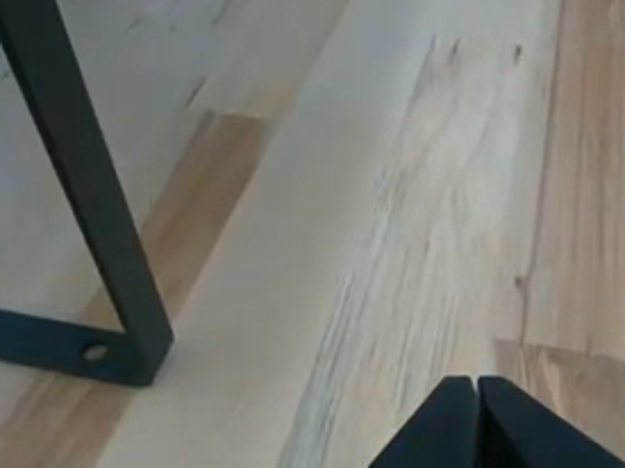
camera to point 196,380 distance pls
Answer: approximately 8.2 inches
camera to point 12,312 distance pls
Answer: approximately 9.0 inches
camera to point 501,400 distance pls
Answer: approximately 3.6 inches
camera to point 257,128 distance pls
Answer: approximately 11.4 inches
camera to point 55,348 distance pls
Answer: approximately 8.5 inches
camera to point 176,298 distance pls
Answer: approximately 9.1 inches
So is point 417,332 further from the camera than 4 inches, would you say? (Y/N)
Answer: Y
